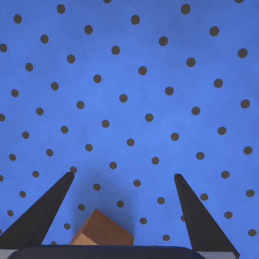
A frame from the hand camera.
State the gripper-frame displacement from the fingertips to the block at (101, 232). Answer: Approximately 2.8 centimeters to the left, 8.0 centimeters down and 0.7 centimeters forward.
